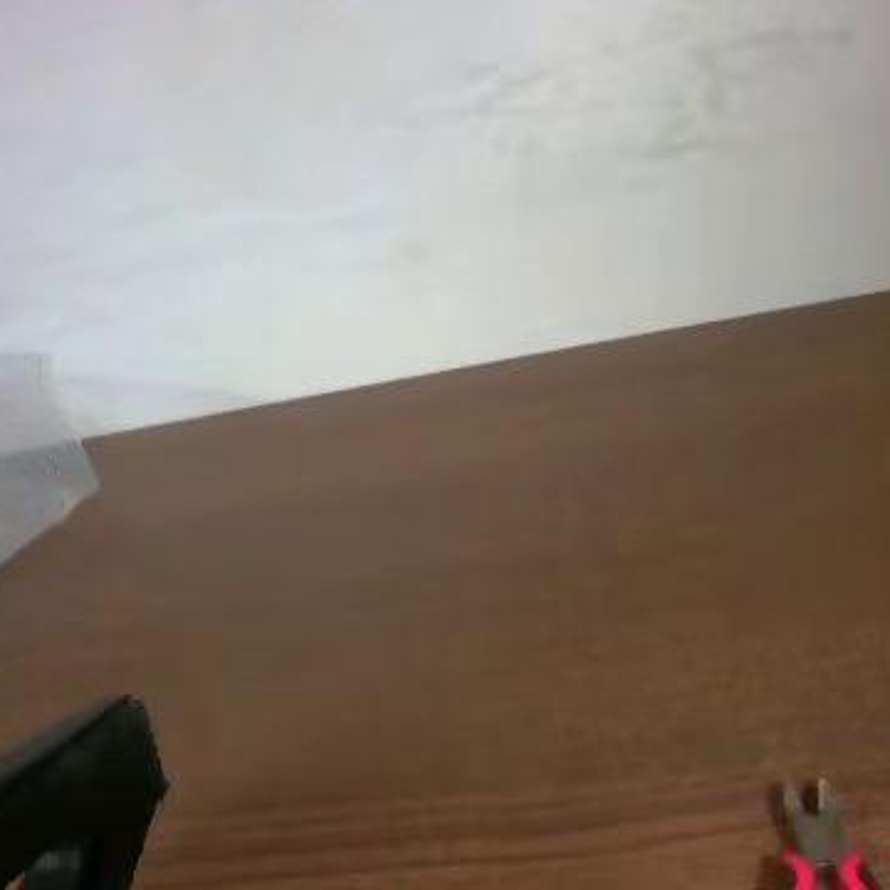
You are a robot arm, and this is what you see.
Tell me if the pliers is further right than the fingers. (Y/N)
Answer:
Y
How far ahead of your fingertips is the pliers, counting only the way the gripper faces (centimetres)? Round it. Spell it out.
Answer:
Ten centimetres
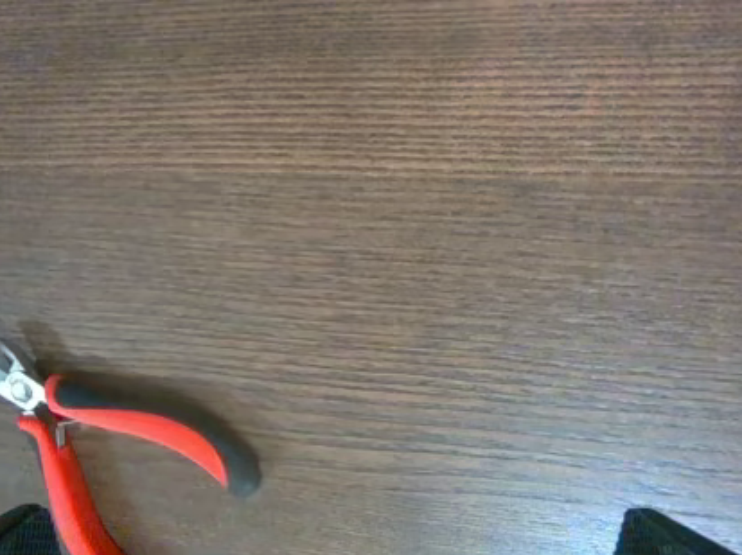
Tell me if the pliers is further right than the fingers. (Y/N)
Answer:
N
How far ahead of your fingertips is the pliers, counting only the way the gripper faces (centimetres)? Round it. Spell it out.
Answer:
Ten centimetres
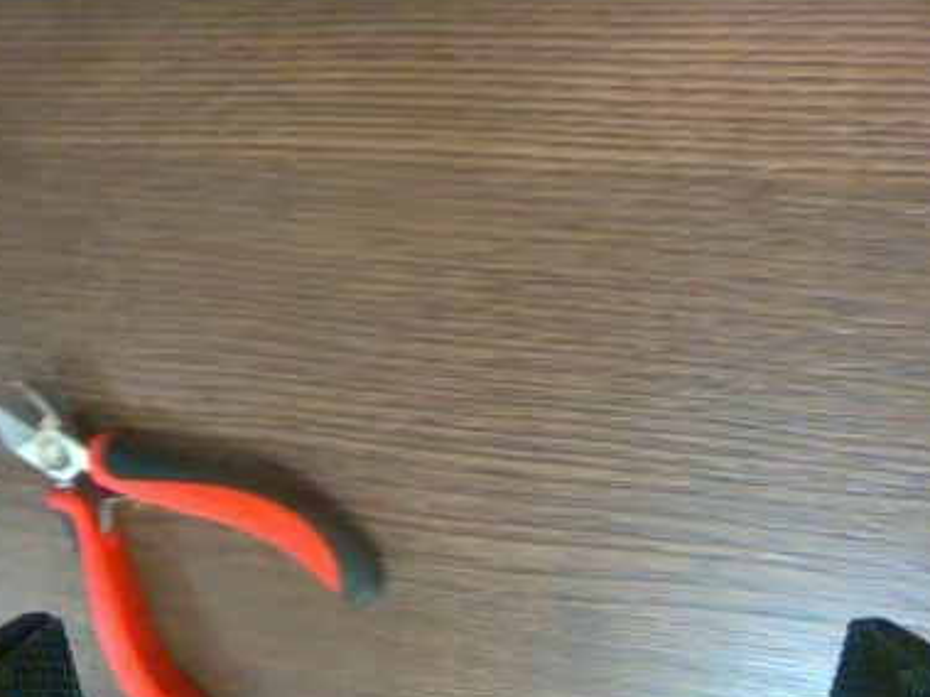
Tell me if the pliers is further right than the fingers. (Y/N)
Answer:
N
How far ahead of your fingertips is the pliers, counting only the way the gripper faces (centimetres)? Round it. Spell it out.
Answer:
Ten centimetres
